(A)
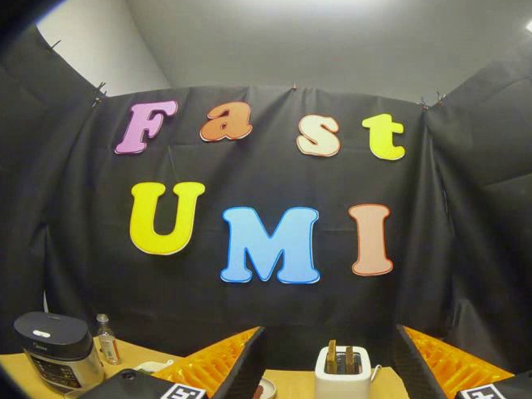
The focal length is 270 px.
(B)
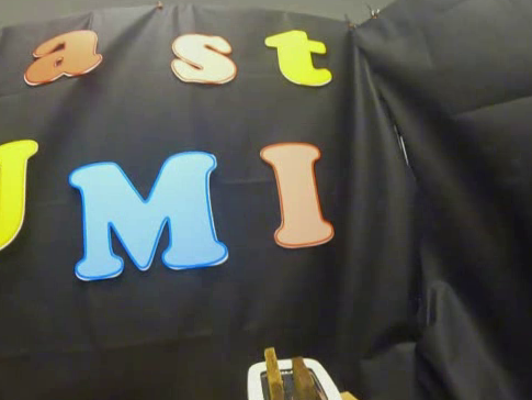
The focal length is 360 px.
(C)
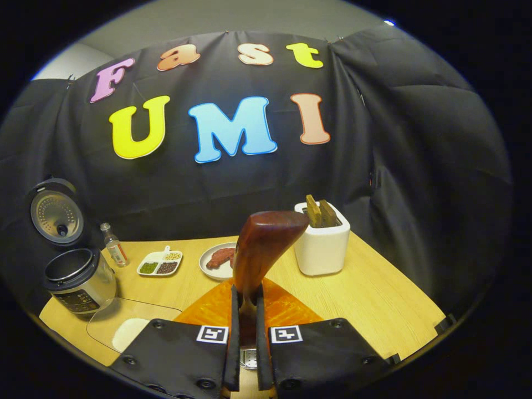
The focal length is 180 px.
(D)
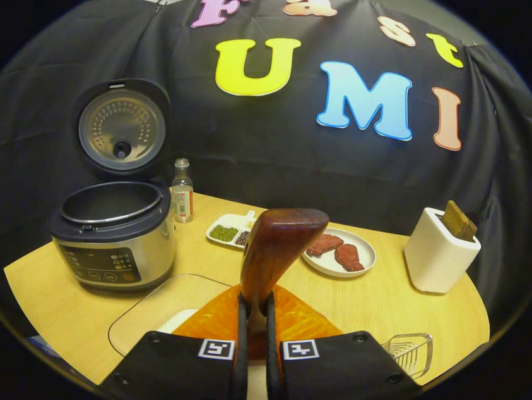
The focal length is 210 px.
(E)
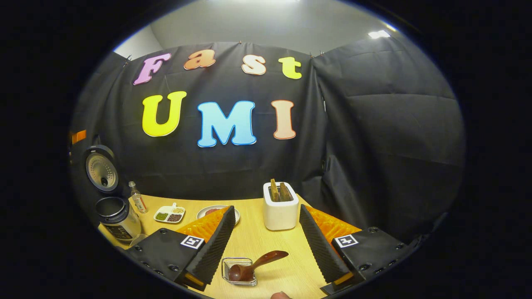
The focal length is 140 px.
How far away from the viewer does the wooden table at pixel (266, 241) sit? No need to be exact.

It's 0.38 m away.

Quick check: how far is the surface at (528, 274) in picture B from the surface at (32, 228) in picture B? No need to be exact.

Just about 1.12 m.

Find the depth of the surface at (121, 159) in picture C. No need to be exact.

0.61 m from the camera.

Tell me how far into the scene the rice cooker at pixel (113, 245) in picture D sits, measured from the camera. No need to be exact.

0.21 m or so.

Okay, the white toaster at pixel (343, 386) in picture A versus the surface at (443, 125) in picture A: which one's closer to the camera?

The nearer one is the white toaster at pixel (343, 386) in picture A.

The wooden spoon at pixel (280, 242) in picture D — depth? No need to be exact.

About 0.08 m from the camera.

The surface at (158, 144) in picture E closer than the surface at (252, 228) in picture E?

nope

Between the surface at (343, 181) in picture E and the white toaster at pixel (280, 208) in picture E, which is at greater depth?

Probably the surface at (343, 181) in picture E.

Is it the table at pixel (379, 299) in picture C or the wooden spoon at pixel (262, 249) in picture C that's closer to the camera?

It looks like the wooden spoon is nearer.

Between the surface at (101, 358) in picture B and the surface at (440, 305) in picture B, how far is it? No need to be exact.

I'd say 0.86 m.

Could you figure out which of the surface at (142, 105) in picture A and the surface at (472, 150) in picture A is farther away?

Looks like the surface at (142, 105) in picture A.

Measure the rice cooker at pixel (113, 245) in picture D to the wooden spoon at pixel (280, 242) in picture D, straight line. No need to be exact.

Approximately 0.25 m.

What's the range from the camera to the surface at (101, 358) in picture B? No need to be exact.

It's 0.68 m away.

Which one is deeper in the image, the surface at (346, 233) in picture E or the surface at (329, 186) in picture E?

The more distant is the surface at (329, 186) in picture E.

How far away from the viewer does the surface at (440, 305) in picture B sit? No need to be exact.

It's roughly 0.79 m from the lens.

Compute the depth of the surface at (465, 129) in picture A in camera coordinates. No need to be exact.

Close to 0.80 m.

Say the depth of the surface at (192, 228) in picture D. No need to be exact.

The surface at (192, 228) in picture D sits about 0.55 m away.

